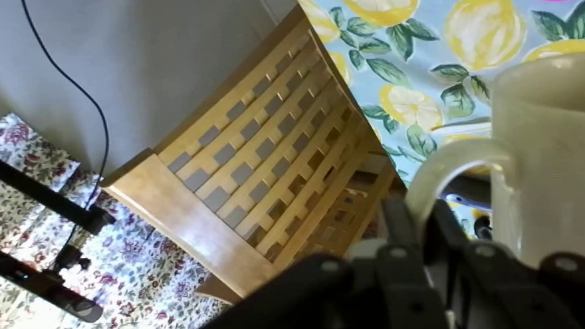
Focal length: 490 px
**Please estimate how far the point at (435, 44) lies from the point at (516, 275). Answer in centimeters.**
about 37.5 centimeters

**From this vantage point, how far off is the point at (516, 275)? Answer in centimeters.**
about 10.9 centimeters

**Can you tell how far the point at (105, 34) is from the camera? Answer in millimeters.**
about 1365 millimeters

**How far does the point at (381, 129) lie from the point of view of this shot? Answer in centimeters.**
about 61.0 centimeters

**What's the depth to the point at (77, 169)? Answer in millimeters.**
about 1260 millimeters

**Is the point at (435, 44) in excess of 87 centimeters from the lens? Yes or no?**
no

